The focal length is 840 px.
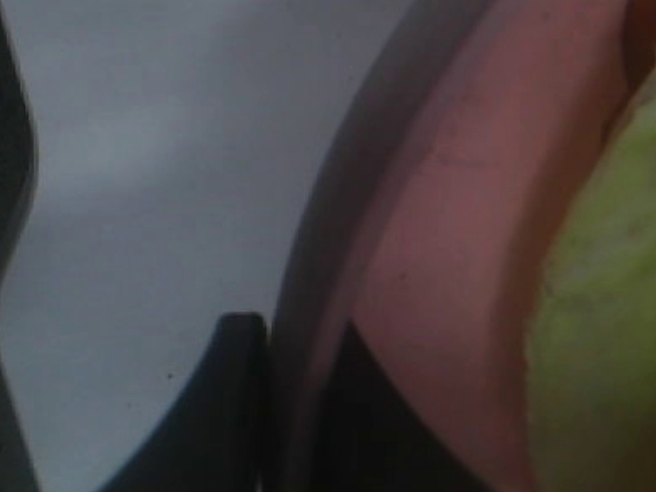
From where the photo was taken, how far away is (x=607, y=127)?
5.03 inches

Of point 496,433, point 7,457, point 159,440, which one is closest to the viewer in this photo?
point 159,440

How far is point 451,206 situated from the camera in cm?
12.6

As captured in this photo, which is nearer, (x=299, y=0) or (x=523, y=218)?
(x=523, y=218)

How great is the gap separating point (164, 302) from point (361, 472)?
6.93 inches

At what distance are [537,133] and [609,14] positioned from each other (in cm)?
1.9

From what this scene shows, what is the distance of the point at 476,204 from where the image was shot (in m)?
0.128

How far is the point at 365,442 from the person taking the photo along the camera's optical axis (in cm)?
8.5

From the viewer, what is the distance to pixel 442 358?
5.37 inches

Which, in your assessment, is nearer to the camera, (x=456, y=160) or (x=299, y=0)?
(x=456, y=160)

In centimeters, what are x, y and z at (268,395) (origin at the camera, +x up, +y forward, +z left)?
(-1.8, 10.3, 0.7)

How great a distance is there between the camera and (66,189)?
0.224m

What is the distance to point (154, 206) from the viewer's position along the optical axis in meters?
0.234

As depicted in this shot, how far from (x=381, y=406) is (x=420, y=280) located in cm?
4.0

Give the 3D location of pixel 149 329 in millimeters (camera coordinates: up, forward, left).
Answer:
(-25, 251, 53)

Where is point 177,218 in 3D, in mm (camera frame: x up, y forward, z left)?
(8, 238, 43)

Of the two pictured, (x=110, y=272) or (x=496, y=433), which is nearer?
(x=496, y=433)

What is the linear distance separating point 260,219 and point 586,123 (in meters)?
0.134

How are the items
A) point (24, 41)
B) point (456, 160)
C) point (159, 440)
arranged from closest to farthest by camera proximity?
point (159, 440) → point (456, 160) → point (24, 41)

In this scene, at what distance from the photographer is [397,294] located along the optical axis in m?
0.129

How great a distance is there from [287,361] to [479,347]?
4.5 cm

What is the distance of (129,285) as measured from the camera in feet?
0.794
